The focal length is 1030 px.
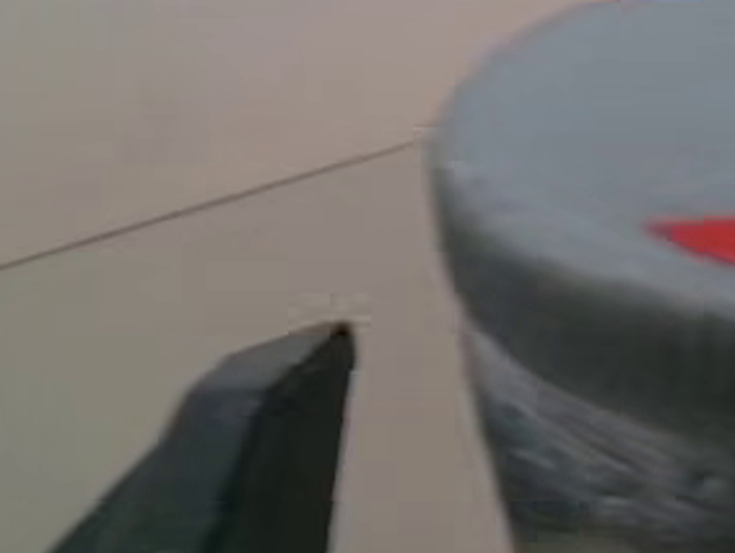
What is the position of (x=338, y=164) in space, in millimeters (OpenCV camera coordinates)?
(-7, -31, 288)

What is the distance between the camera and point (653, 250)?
0.174ft

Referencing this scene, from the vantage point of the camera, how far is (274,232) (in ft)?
0.866

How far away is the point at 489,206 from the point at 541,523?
2.1cm

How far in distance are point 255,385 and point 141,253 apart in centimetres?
19.1

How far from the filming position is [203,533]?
6.6cm

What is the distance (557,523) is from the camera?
63 millimetres

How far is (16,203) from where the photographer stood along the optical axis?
295 millimetres

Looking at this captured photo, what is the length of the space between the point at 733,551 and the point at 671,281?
0.017 metres

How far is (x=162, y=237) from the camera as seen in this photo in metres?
0.269

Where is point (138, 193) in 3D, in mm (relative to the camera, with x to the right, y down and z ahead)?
(-60, -22, 290)

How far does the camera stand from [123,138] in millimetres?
318

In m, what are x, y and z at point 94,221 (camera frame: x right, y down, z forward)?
(-0.070, -0.014, 0.281)

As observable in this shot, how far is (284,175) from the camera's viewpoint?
0.287 m

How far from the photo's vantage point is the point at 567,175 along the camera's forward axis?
5.8 centimetres
